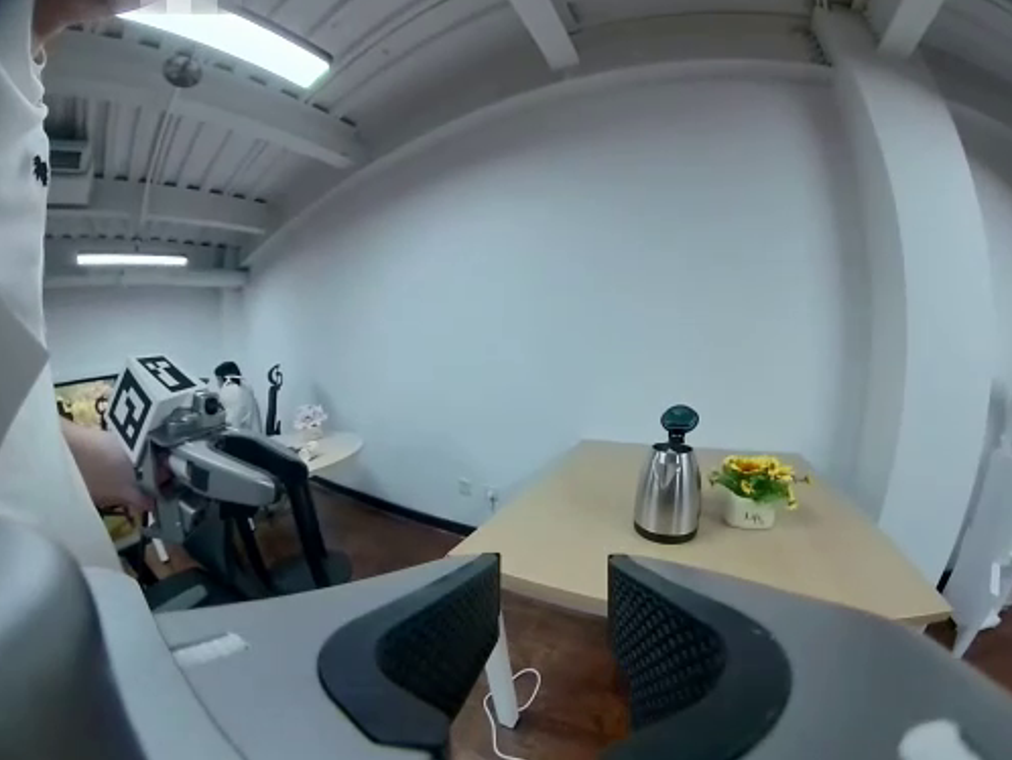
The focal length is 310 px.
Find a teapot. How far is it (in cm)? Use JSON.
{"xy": [667, 492], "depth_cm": 60.9}
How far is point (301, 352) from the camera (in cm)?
242.9
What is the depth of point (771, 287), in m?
1.073
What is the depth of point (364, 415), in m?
2.149
